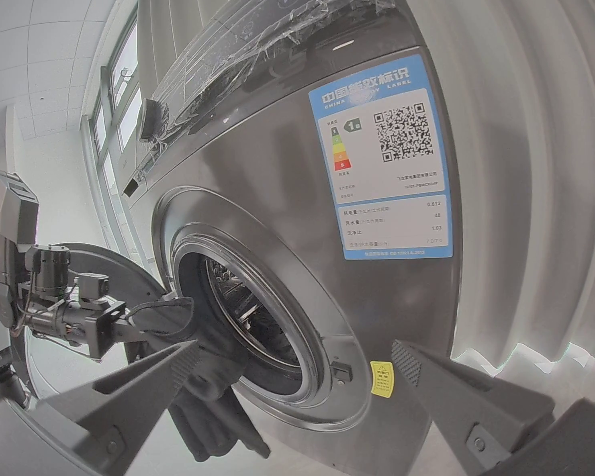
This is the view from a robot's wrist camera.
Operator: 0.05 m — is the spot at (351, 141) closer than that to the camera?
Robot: No
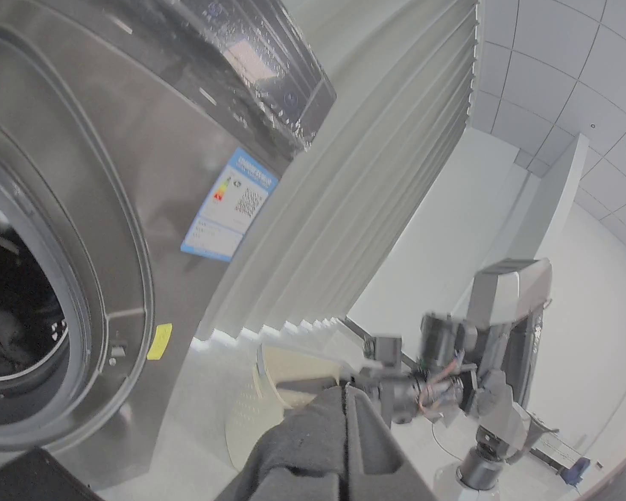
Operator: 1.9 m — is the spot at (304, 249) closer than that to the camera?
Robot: Yes
